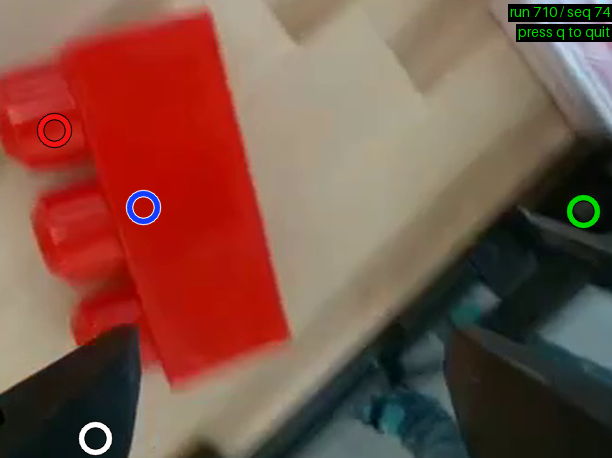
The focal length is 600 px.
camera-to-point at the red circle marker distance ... 140 mm
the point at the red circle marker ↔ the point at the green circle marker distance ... 170 mm
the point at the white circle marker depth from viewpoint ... 76 mm
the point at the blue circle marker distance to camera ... 150 mm
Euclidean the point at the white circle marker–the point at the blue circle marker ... 82 mm
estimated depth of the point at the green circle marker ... 210 mm
